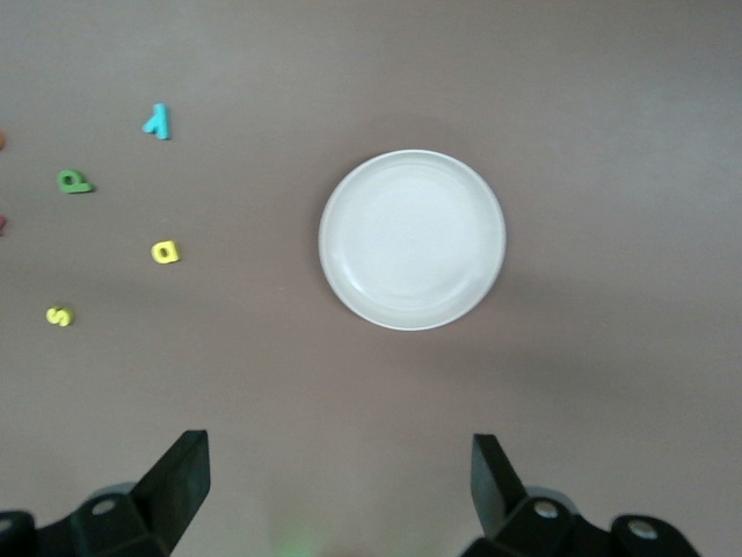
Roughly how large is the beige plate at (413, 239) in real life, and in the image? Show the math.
Physical span ≈ 20.3 cm
Edge pixels: (318, 240), (506, 240)
Span in pixels = 506 - 318 = 188 px
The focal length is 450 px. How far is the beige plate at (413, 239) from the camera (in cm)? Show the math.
Depth = focal length * physical span / span in pixels = 450 * 20.3 / 188 = 48.6 cm
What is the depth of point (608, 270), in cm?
51.6
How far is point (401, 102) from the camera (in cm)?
46.9
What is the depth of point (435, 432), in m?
0.574
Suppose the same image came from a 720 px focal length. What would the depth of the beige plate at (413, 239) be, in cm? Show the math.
Depth = focal length * physical span / span in pixels = 720 * 20.3 / 188 = 77.7 cm
